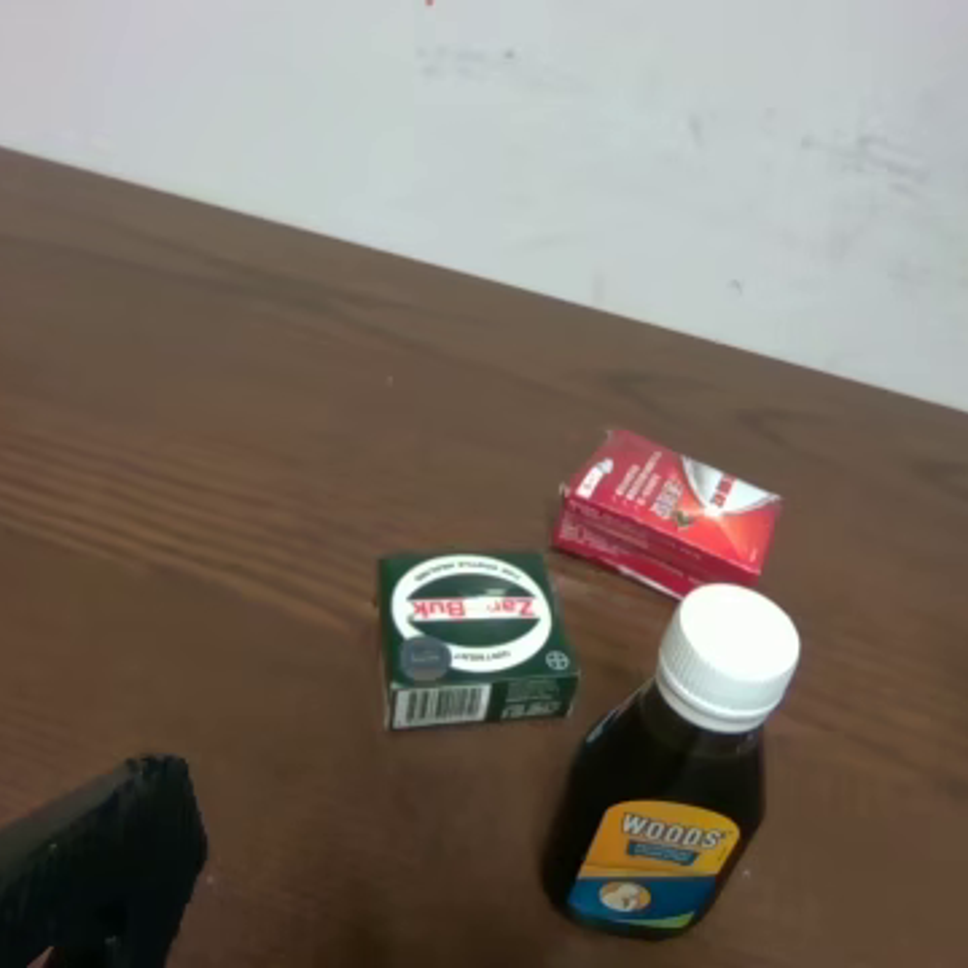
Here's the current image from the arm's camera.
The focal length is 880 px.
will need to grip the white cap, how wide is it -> 1.1 in
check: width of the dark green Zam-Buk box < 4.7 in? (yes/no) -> yes
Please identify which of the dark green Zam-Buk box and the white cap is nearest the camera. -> the white cap
